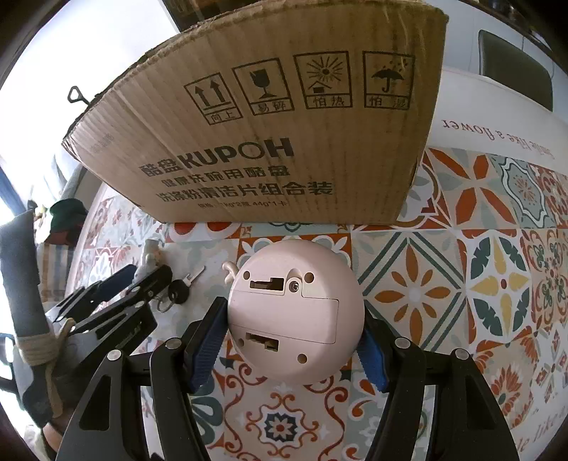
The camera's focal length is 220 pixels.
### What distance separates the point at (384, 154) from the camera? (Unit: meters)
Approx. 0.086 meters.

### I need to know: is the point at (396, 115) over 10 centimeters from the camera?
Nope.

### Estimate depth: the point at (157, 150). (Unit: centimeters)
Approx. 9.9 centimeters.

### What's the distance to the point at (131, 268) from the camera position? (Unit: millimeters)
Approx. 174 millimeters.

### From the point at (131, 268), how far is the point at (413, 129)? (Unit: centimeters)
Approx. 23.9 centimeters.

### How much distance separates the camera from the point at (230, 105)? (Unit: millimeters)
Approx. 71 millimeters.

